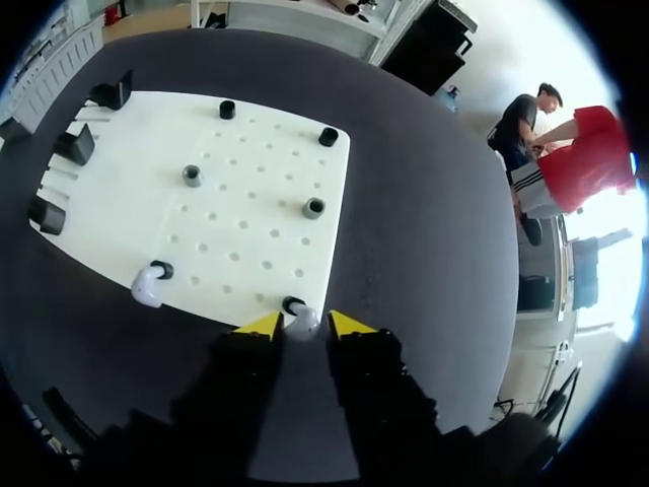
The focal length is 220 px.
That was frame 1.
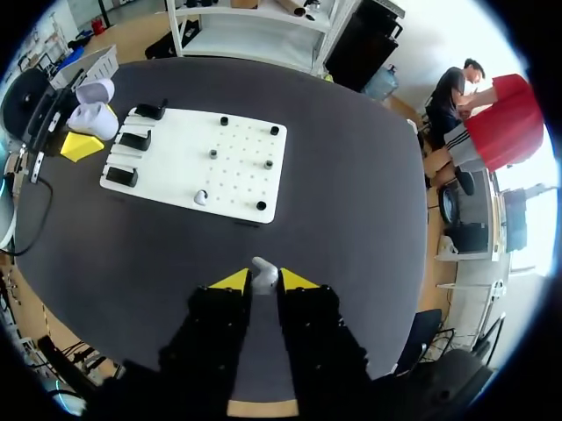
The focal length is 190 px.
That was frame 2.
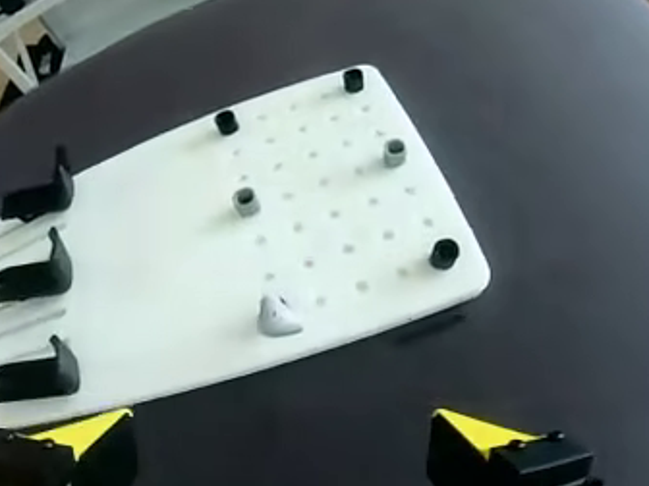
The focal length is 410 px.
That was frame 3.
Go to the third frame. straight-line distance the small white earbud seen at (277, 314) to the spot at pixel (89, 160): 20 cm
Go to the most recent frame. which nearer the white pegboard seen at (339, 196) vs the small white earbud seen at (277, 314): the small white earbud
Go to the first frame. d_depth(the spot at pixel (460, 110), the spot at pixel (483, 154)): 111 cm
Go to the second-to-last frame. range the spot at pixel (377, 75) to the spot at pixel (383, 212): 150 cm
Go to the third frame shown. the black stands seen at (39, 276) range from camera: 19 cm
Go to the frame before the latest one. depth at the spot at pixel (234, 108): 28 cm
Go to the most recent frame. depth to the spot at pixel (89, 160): 26 cm
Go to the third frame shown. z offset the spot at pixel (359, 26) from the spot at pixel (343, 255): 9 cm
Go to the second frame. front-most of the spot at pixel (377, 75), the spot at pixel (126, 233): the spot at pixel (126, 233)
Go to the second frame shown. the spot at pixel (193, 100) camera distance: 27 cm
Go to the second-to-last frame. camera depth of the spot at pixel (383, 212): 30 cm
